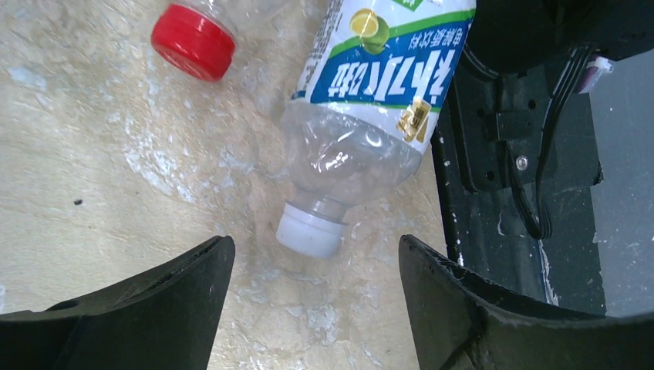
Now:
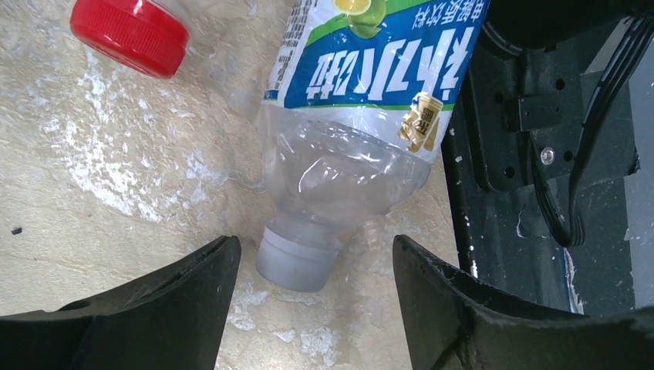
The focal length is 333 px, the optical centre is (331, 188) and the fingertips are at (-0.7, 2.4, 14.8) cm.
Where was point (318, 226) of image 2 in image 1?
[331, 203]
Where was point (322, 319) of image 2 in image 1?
[327, 297]
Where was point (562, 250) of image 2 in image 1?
[538, 248]
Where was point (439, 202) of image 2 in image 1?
[431, 200]
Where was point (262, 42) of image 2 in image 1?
[286, 59]
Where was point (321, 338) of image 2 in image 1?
[325, 314]
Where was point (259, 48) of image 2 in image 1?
[284, 63]
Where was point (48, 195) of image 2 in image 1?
[105, 174]
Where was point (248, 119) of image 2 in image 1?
[272, 121]
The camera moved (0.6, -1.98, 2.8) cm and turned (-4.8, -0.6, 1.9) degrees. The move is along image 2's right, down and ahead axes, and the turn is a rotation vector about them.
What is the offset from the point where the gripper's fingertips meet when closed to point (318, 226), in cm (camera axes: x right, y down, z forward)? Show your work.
Match in image 1: (331, 203)
Lens distortion: small
Corrected for the turn = (331, 203) rotated by (4.8, 0.6, -1.9) degrees = (335, 175)
Disparity in y = 175 - 226 = -51 px
Pixels from centre = 175 - 188 = -13 px
Depth = (focal length * move down - pixels from centre * move ahead) / disparity = (333 * (-1.98) - (-13) * 2.8) / (-51) = (-659.34 - (-36.4)) / (-51) = -622.94 / (-51) = 12.2 cm
Right of the camera = (x - centre x) * depth / focal length = (318 - 331) * 12.2 / 333 = -0.5 cm
Down from the camera = (y - centre y) * depth / focal length = (226 - 188) * 12.2 / 333 = 1.4 cm
From the fingertips = (right, down, depth) - fingertips = (-0.5, 1.4, 12.2) - (-0.7, 2.4, 14.8) = (0.2, -1.0, -2.6) cm
Between the fingers? no
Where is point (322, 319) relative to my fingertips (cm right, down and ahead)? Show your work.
Match in image 1: (327, 297)
Lens distortion: small
Corrected for the turn = (327, 297) rotated by (4.8, 0.6, -1.9) degrees = (334, 267)
Disparity in y = 267 - 319 = -52 px
Pixels from centre = 267 - 188 = 79 px
Depth = (focal length * move down - pixels from centre * move ahead) / disparity = (333 * (-1.98) - 79 * 2.8) / (-52) = (-659.34 - 221.2) / (-52) = -880.54 / (-52) = 16.9 cm
Right of the camera = (x - centre x) * depth / focal length = (322 - 331) * 16.9 / 333 = -0.5 cm
Down from the camera = (y - centre y) * depth / focal length = (319 - 188) * 16.9 / 333 = 6.6 cm
From the fingertips = (right, down, depth) - fingertips = (-0.5, 6.6, 16.9) - (-0.7, 2.4, 14.8) = (0.2, 4.2, 2.1) cm
Between the fingers? no
